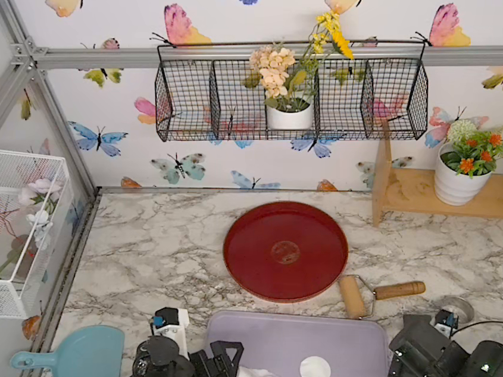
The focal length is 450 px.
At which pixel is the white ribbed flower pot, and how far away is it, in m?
(452, 188), 1.059 m
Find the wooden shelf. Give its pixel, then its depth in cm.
(412, 192), 113.0 cm
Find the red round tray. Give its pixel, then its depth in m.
(283, 251), 1.105 m
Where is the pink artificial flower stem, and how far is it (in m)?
(40, 223), 0.717 m
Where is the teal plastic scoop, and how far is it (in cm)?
(84, 360), 92.1 cm
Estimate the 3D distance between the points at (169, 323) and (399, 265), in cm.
59.4
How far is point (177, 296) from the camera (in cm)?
102.6
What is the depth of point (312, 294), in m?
0.996
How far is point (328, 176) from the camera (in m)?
1.219
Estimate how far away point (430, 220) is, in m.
1.174
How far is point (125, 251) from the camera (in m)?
1.107
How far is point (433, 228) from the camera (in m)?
1.158
